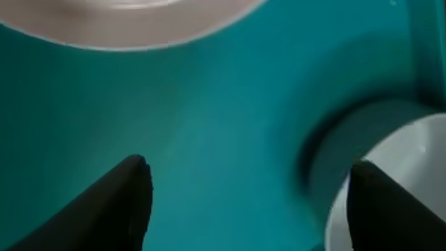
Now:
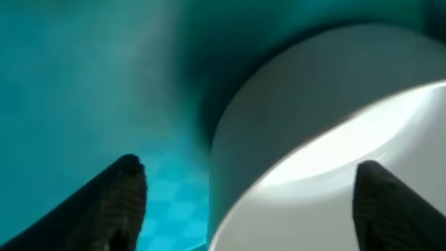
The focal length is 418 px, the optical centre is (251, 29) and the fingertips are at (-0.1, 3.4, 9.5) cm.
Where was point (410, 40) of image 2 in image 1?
[413, 104]
